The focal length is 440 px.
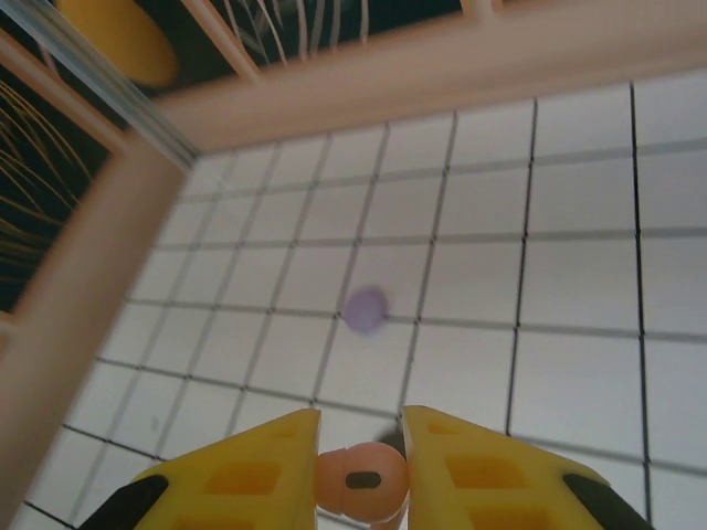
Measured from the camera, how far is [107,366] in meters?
0.652

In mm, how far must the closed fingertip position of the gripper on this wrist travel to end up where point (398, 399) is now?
351

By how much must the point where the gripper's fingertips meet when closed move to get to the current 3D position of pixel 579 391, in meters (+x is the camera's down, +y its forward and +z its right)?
(0.067, 0.269, 0.187)

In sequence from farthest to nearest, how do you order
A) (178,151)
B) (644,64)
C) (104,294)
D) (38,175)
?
1. (178,151)
2. (104,294)
3. (38,175)
4. (644,64)

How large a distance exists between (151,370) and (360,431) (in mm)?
337

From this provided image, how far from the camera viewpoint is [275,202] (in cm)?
66.2

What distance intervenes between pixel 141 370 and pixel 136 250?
0.254m

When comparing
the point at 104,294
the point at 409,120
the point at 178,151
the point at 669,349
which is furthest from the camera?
the point at 178,151

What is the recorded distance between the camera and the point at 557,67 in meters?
0.523

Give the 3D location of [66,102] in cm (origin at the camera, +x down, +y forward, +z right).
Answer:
(-26.9, 69.2, -45.9)

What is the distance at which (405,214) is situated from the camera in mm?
537

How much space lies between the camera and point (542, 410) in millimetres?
368

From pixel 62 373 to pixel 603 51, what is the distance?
0.862 metres

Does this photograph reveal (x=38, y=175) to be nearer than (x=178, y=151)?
Yes

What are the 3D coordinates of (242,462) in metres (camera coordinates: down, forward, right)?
(0.031, 0.071, -0.018)

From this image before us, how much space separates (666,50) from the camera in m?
0.471

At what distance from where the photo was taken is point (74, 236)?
0.701 meters

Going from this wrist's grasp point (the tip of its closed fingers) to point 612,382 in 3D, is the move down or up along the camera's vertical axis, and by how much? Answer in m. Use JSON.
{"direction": "down", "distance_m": 0.058}

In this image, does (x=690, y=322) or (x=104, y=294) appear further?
(x=104, y=294)

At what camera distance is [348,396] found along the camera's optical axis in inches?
17.84

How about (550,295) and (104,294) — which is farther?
(104,294)

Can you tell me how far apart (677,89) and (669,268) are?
21.5cm

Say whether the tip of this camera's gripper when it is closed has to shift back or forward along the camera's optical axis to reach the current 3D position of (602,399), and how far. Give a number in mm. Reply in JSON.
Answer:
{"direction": "forward", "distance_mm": 259}

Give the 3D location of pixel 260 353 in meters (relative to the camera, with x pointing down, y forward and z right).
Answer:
(0.103, 0.532, -0.113)

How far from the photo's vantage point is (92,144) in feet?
2.385

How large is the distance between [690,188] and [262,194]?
541 mm

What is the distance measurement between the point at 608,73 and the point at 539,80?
0.244 feet
